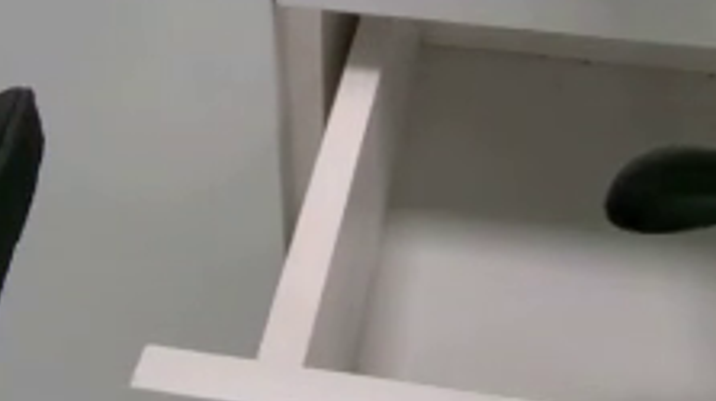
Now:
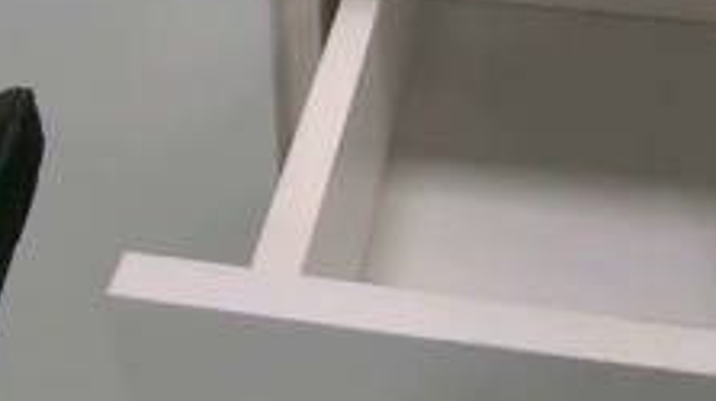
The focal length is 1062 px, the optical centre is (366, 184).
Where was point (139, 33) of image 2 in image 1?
[150, 103]
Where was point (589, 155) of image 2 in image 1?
[578, 208]
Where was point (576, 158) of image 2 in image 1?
[566, 211]
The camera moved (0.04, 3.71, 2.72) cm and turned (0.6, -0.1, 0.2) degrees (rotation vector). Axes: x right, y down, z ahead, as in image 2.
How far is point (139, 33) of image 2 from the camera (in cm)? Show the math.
Match in image 1: (150, 103)
Lens distortion: small
Without the rotation = (150, 103) rotated by (-0.6, 0.1, -0.2) degrees = (152, 115)
Parallax in y = 115 − 33 = 82 px
Pixels from centre = 115 − 184 = -69 px
Depth = (focal length × move down − pixels from centre × move ahead) ÷ parallax = (1062 × 3.71 − (-69) × 2.72) ÷ 82 = (3940.02 − (-187.68)) ÷ 82 = 4127.7 ÷ 82 = 50.3 cm
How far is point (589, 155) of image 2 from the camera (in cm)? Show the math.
Match in image 1: (578, 208)
Lens distortion: small
Without the rotation = (578, 208) rotated by (-0.6, 0.1, -0.2) degrees = (580, 218)
Parallax in y = 218 − 155 = 63 px
Pixels from centre = 218 − 184 = 34 px
Depth = (focal length × move down − pixels from centre × move ahead) ÷ parallax = (1062 × 3.71 − 34 × 2.72) ÷ 63 = (3940.02 − 92.48) ÷ 63 = 3847.54 ÷ 63 = 61.1 cm
